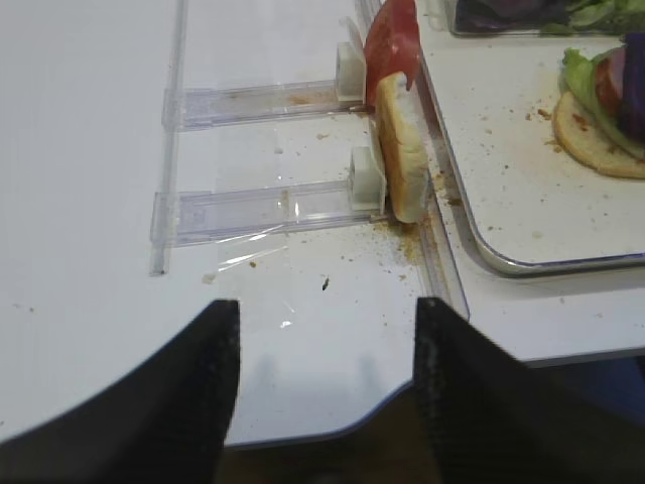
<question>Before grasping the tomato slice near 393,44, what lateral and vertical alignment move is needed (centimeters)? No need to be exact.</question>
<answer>right 5, up 6</answer>
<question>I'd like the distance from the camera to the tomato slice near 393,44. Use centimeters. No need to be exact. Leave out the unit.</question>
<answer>34</answer>
